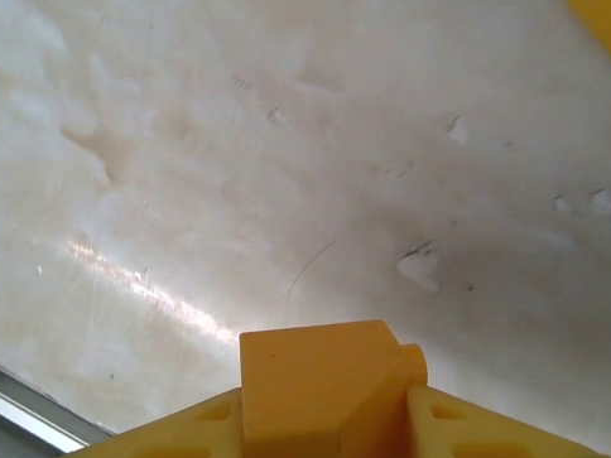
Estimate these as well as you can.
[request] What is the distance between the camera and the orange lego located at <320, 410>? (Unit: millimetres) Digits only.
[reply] 76
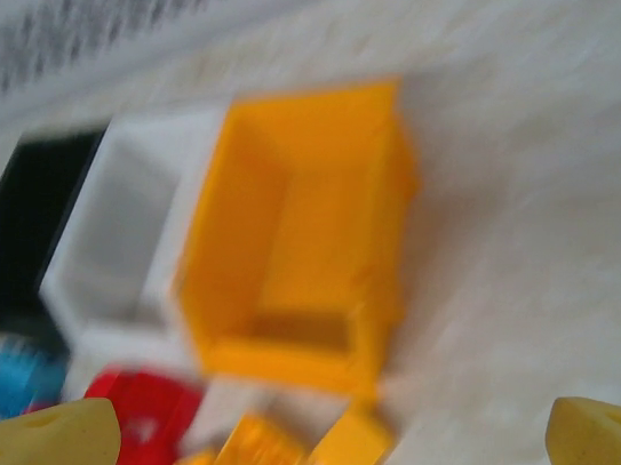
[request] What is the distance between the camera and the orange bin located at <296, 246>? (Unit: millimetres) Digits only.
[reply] 336
